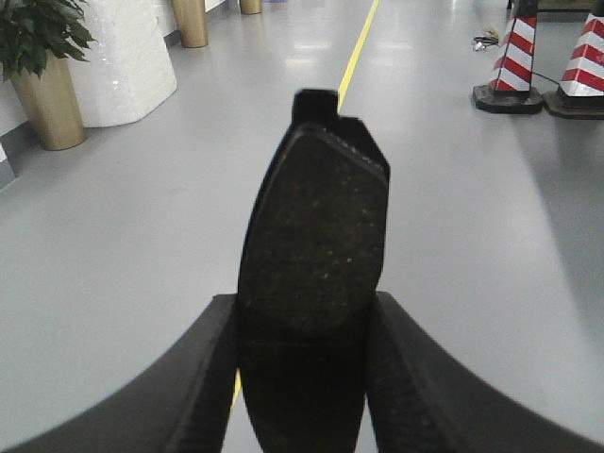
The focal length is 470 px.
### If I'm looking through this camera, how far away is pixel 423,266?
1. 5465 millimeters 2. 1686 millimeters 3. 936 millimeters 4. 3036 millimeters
2

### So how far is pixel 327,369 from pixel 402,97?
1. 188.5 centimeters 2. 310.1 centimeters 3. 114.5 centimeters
2

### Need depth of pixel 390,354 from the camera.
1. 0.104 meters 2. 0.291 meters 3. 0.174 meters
1

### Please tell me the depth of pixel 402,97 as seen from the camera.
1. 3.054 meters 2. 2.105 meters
1

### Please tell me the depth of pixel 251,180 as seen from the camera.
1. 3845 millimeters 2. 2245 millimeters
2

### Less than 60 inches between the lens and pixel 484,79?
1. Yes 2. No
2

